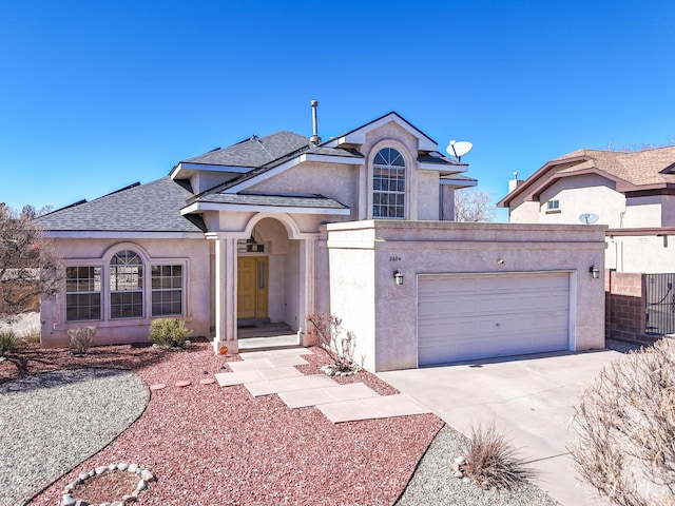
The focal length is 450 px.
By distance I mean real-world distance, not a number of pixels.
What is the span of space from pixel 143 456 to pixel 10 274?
26.6 ft

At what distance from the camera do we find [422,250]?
1187cm

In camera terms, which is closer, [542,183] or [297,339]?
[297,339]

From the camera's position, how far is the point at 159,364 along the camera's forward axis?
40.0 ft

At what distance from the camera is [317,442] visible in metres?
7.40

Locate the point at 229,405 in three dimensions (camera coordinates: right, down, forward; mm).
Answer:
(-2218, 3127, 9172)

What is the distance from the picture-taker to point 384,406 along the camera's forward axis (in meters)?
9.09

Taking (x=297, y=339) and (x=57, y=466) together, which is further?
(x=297, y=339)

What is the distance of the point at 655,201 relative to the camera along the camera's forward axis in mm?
21953

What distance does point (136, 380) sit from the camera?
35.3 ft

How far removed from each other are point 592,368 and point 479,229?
15.3 feet

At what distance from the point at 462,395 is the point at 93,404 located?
25.3 ft

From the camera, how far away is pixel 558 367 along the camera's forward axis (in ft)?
38.9

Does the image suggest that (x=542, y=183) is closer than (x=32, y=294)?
No

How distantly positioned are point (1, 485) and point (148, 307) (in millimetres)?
9092

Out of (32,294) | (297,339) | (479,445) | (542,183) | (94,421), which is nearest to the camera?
(479,445)

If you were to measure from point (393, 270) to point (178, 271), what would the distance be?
7874mm

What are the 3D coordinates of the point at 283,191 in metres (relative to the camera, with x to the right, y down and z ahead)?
(-1.80, -2.05, 14.85)

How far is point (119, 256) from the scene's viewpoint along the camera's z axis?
575 inches

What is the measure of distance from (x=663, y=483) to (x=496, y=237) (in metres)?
9.21

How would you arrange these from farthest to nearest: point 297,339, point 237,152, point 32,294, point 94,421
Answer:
point 237,152 → point 297,339 → point 32,294 → point 94,421

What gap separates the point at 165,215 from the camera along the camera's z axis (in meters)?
15.7

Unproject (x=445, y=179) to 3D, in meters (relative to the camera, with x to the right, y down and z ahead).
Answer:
(4.48, -3.04, 18.53)
